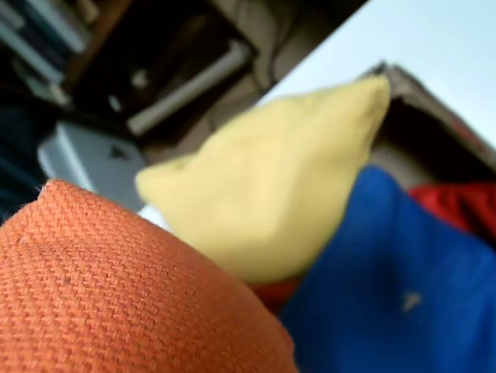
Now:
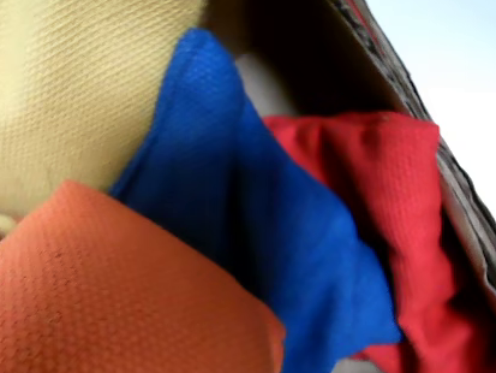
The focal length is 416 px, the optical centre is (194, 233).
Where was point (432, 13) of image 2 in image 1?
out of view
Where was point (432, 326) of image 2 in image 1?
out of view
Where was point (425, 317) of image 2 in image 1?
out of view
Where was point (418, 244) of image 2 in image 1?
out of view
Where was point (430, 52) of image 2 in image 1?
out of view
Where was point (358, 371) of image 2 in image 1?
out of view
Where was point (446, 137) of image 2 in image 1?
out of view
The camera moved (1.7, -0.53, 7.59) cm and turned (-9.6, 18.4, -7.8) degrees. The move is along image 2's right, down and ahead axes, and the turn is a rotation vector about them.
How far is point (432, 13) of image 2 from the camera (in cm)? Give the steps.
In image 1: out of view, so can't triangulate
Estimated depth ≈ 15.0 cm
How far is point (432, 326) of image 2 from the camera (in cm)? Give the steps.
In image 1: out of view, so can't triangulate
Estimated depth ≈ 9.9 cm
